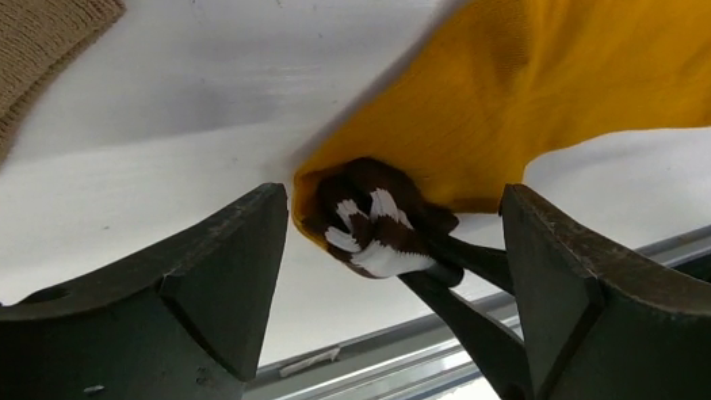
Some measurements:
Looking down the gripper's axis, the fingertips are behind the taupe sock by 1.2 cm.
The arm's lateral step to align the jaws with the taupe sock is 7.4 cm to the left.
